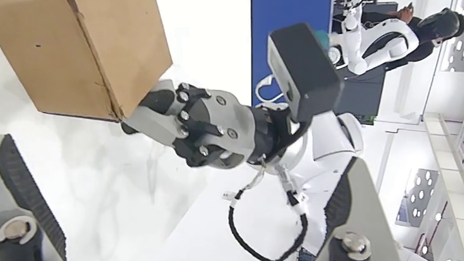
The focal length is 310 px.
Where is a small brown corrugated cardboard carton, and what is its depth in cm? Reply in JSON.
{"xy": [80, 37], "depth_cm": 17.2}
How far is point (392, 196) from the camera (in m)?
5.971
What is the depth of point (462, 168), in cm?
528.1
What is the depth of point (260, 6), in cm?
113.0
